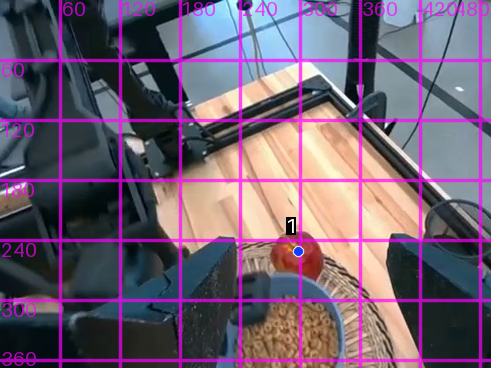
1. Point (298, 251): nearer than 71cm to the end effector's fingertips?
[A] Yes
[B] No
A
